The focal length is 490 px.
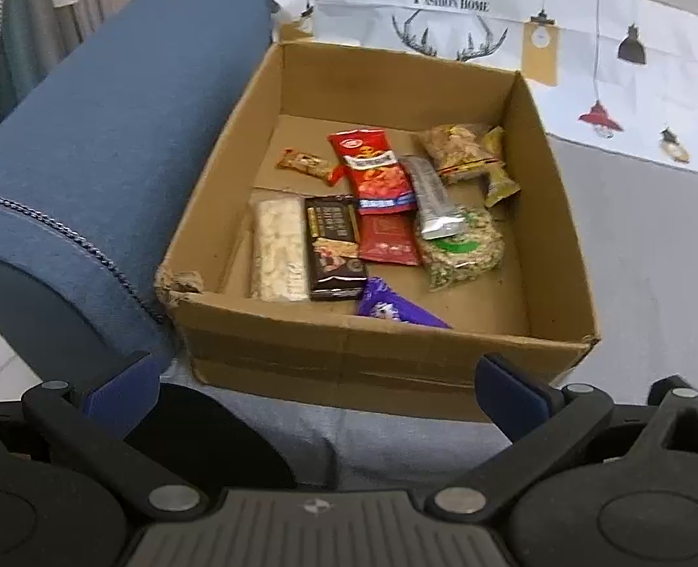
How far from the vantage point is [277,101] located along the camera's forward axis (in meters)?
0.511

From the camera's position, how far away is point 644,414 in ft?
0.287

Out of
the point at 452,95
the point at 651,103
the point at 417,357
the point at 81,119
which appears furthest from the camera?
the point at 651,103

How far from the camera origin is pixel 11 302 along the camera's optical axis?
0.284 m

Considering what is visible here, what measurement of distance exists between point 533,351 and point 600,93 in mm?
569

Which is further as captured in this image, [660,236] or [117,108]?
[660,236]

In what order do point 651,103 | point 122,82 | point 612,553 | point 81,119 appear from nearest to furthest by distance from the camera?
point 612,553 → point 81,119 → point 122,82 → point 651,103

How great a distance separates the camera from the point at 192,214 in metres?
0.318

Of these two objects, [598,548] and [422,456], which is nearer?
[598,548]

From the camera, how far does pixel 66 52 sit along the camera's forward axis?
0.728 m

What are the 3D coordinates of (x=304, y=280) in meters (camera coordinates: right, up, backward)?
(-0.035, 0.002, -0.380)

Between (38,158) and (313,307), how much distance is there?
241 millimetres

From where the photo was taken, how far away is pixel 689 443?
0.077m

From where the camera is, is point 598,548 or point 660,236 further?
point 660,236

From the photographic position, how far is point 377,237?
421 mm

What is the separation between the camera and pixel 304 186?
0.476 metres

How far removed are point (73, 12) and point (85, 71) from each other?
0.469 metres

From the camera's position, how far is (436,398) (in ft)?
1.099

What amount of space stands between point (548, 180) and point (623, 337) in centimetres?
17.5

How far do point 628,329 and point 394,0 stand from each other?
1.829 ft

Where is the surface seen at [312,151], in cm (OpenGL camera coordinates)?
(-3.9, 14.1, -50.8)

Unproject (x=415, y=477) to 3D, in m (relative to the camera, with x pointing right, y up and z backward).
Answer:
(0.053, -0.155, -0.364)

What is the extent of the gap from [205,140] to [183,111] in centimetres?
3.5
